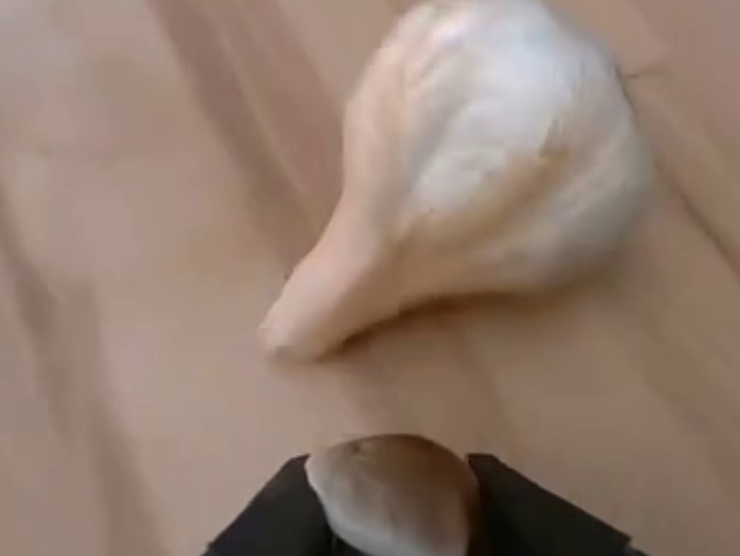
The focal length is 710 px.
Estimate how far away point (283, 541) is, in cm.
7.6
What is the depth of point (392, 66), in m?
0.100
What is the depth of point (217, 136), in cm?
14.2
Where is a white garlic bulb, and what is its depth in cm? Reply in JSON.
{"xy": [495, 154], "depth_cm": 8.9}
